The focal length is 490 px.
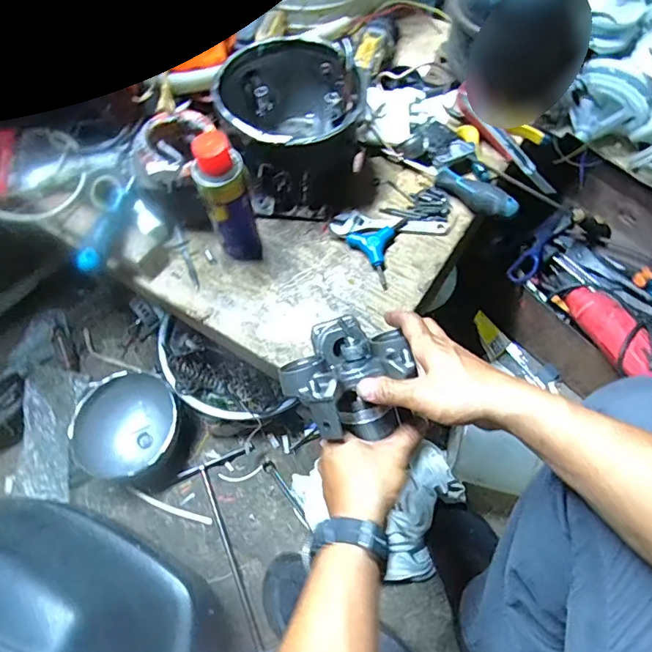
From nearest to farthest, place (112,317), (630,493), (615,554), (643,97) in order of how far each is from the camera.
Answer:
(630,493), (615,554), (643,97), (112,317)

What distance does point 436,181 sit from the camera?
25.29 inches

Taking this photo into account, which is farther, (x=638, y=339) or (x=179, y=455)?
(x=179, y=455)

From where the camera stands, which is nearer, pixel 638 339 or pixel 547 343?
pixel 638 339

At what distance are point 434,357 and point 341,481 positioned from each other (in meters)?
0.135

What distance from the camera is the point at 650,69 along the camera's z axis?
782 millimetres

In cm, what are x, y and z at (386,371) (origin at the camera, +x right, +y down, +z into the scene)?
(5.6, 4.2, 44.9)

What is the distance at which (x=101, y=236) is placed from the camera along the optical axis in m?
0.562

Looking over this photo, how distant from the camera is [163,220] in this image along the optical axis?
62.1 cm

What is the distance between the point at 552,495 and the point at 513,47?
1.835 ft

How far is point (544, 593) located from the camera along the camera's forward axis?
480 millimetres

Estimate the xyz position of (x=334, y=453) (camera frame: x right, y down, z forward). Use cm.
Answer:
(0.8, 11.7, 44.4)

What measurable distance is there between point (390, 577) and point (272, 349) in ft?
1.304

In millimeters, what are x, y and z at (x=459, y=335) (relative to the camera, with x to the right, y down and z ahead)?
(229, 17, 833)

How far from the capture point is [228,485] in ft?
2.636

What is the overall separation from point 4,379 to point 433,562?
2.466 feet

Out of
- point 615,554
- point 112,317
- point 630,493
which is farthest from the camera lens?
point 112,317

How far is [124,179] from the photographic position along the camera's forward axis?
62.5cm

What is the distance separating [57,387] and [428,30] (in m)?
0.873

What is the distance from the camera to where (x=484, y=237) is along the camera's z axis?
0.807 metres

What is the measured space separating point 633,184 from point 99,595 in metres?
0.932

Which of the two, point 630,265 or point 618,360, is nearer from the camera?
point 618,360

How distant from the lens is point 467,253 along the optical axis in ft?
2.668
